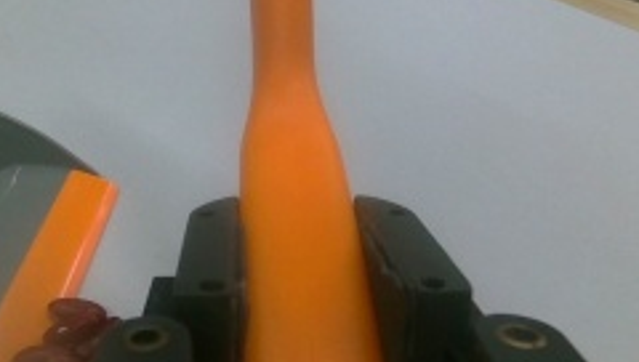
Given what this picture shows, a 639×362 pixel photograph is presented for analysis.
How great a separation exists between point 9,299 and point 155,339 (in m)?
0.108

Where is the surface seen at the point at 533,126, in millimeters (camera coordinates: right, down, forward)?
(91, -23, 266)

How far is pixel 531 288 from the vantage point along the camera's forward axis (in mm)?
195

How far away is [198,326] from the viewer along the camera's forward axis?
76 millimetres

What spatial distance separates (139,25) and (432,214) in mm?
164

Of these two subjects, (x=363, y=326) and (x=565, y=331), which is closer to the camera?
(x=363, y=326)

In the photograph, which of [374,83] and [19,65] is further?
[374,83]

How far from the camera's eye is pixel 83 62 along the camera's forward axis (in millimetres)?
242

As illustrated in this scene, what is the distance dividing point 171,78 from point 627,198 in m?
0.188

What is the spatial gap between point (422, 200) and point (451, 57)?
0.109 metres

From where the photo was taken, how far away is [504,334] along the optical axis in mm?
74

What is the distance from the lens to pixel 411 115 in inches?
10.06

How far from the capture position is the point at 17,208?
0.178m

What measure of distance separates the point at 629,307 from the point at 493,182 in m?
0.062

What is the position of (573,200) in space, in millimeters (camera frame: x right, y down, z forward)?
(95, 8, 233)

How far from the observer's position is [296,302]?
89 mm

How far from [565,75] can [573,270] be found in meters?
0.132

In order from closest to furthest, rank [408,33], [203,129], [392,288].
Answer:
[392,288]
[203,129]
[408,33]

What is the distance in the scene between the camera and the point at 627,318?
0.638 ft

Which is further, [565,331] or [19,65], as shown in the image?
[19,65]

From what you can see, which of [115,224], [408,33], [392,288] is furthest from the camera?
[408,33]

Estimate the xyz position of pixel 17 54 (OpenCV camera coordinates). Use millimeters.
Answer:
(-131, -55, 238)

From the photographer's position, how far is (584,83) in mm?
300
